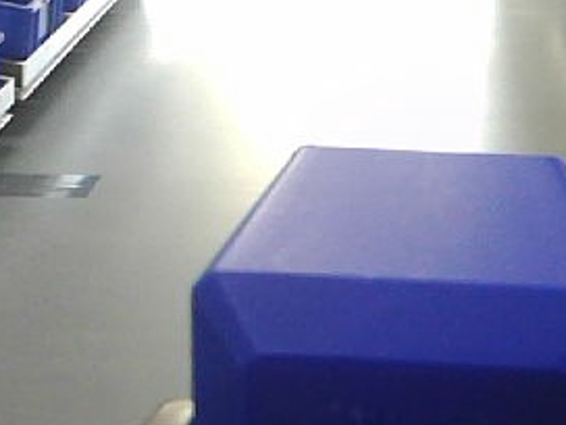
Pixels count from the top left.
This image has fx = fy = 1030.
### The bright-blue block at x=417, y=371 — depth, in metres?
About 0.092 metres.

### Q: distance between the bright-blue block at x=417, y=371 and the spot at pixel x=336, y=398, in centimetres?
About 0.8 centimetres.

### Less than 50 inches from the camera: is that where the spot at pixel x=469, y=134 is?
No.

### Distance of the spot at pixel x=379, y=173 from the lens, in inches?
About 5.5 inches.

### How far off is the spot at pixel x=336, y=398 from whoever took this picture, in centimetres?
About 9.4 centimetres.

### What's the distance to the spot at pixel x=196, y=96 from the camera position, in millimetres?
About 3246 millimetres.

